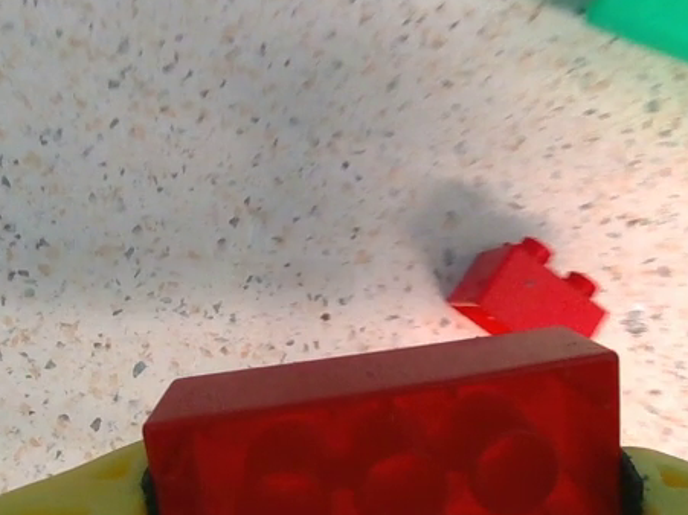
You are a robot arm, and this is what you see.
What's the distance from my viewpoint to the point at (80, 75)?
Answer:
The point at (80, 75) sits about 0.176 meters away.
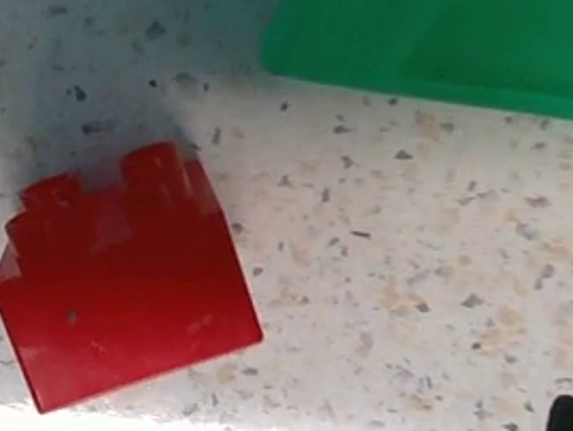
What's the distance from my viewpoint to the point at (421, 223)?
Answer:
The point at (421, 223) sits about 0.145 meters away.
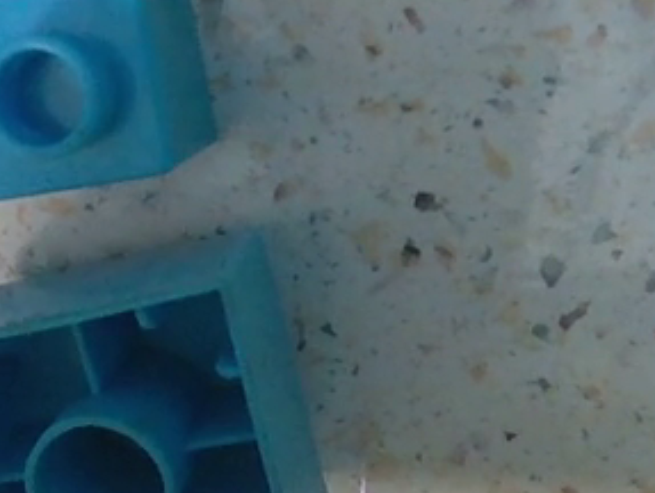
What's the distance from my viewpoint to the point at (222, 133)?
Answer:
The point at (222, 133) sits about 0.090 meters away.
